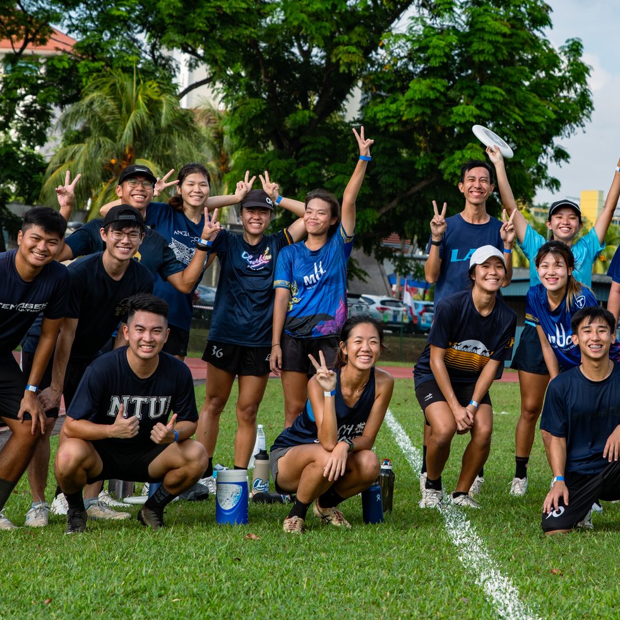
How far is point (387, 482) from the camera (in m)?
6.688
